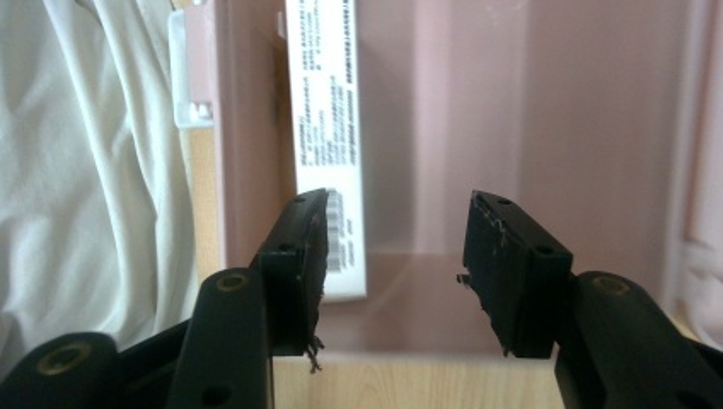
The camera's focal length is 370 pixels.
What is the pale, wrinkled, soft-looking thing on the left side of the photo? It is a piece of white or pale grey cloth.
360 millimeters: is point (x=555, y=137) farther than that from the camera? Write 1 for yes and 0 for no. 0
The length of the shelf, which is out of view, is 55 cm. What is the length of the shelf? The shelf is 55 cm long.
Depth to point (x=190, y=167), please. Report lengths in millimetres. 269 millimeters
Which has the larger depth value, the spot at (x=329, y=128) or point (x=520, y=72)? Point (x=520, y=72)
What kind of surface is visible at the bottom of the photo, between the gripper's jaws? It is a light-coloured surface with a wood grain.
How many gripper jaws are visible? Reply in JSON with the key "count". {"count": 2}
